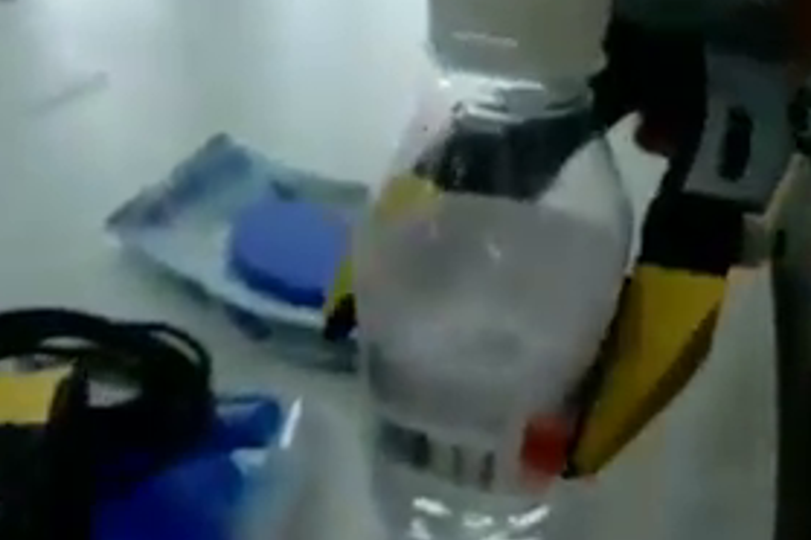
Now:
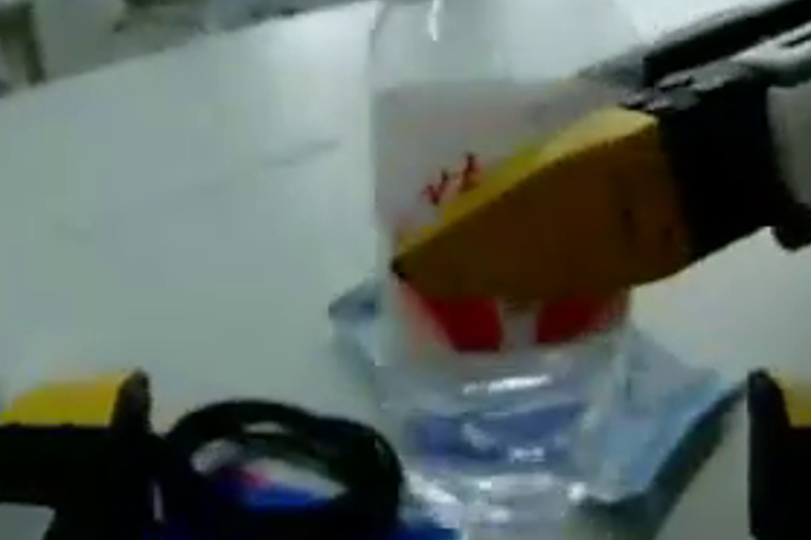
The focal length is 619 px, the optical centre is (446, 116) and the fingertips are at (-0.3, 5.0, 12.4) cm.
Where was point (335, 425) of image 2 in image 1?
[135, 330]
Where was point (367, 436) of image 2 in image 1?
[172, 339]
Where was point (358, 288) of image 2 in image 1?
[138, 199]
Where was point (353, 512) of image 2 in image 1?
[154, 411]
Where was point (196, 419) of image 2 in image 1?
out of view
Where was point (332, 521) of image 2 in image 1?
[140, 415]
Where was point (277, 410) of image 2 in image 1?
[69, 320]
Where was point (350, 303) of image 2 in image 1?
[131, 214]
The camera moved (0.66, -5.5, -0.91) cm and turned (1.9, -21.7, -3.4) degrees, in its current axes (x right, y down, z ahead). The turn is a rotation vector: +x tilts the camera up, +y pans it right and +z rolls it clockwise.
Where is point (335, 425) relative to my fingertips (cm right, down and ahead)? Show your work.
Match in image 1: (135, 330)
Lens distortion: too large to triangulate
Depth ~ 25.9 cm
Right of the camera ~ -5.1 cm
Down from the camera ~ 14.4 cm
From the fingertips = (right, down, depth) - fingertips = (-5.1, 14.4, 25.9) - (-0.3, 5.0, 12.4) = (-4.8, 9.4, 13.5) cm
Is that point where the fingertips would close? no
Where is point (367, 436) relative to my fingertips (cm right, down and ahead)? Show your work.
Match in image 1: (172, 339)
Lens distortion: too large to triangulate
Depth ~ 25.3 cm
Right of the camera ~ -3.6 cm
Down from the camera ~ 14.6 cm
From the fingertips = (right, down, depth) - fingertips = (-3.6, 14.6, 25.3) - (-0.3, 5.0, 12.4) = (-3.3, 9.6, 12.9) cm
Is that point where the fingertips would close? no
